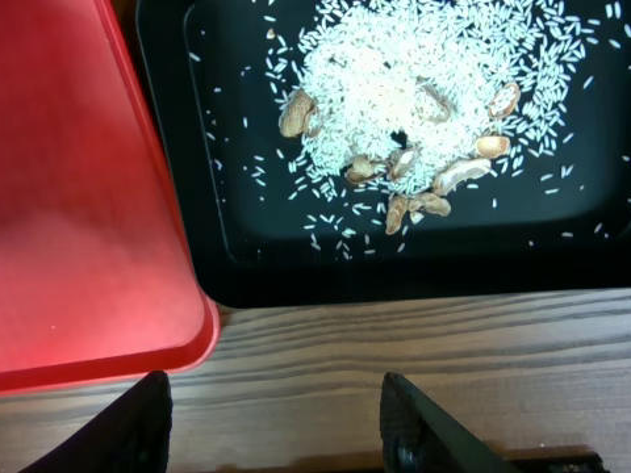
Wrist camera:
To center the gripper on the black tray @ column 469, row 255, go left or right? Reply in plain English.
I'd say right.
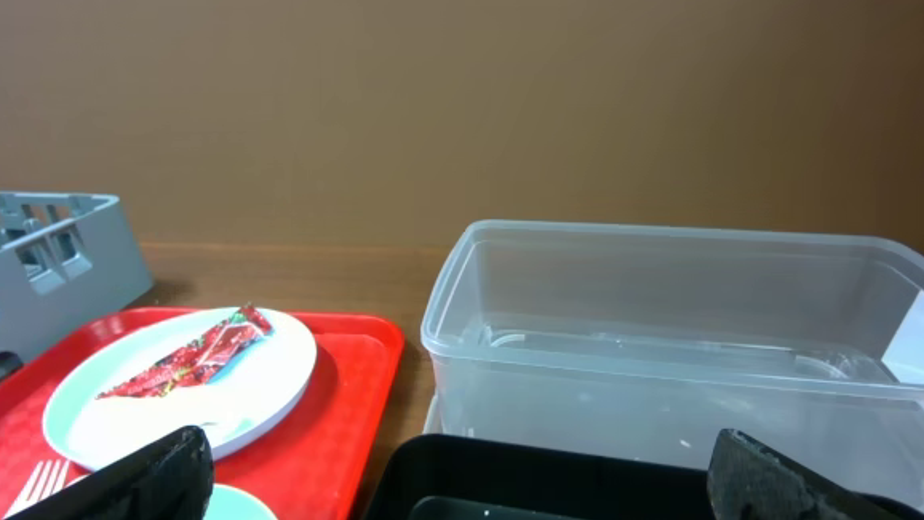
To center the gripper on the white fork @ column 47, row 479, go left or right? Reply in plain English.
I'd say left.
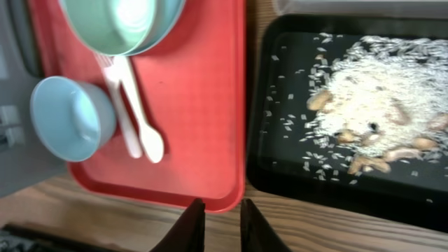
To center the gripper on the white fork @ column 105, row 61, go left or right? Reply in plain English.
I'd say left.
